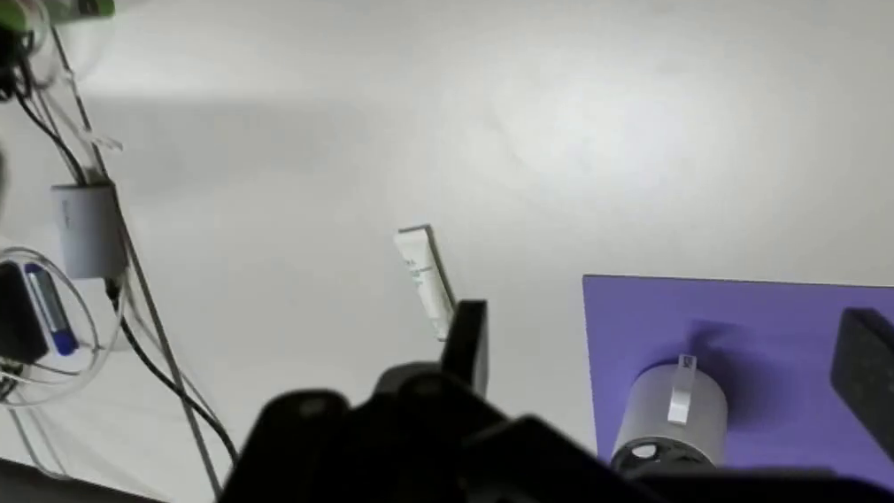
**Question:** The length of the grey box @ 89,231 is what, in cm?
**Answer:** roughly 9.2 centimeters

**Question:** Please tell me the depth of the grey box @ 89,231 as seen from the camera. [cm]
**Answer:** roughly 63.2 centimeters

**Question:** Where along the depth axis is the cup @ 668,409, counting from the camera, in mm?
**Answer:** roughly 499 millimeters

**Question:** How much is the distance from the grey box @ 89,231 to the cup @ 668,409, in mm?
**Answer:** roughly 571 millimeters

